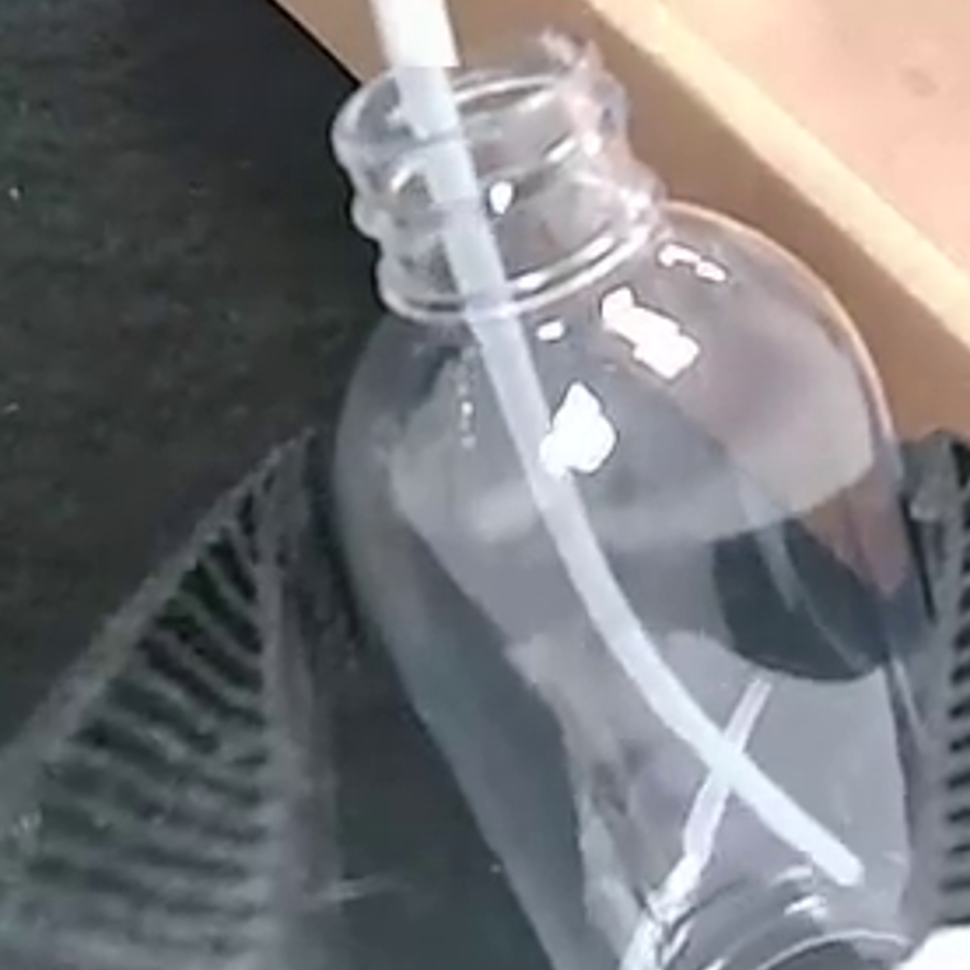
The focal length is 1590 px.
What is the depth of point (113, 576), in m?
0.184
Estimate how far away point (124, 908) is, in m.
0.087
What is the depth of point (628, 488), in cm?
11.1
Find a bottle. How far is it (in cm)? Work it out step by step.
Pixel: (719, 446)
Endpoints: (395, 656), (907, 538)
Span in the image = √((907 − 395)² + (656 − 538)²) = 525 px
True span ≈ 3.9 cm
Depth = focal length × true span / span in the image = 1590 × 3.9 / 525 = 11.8 cm
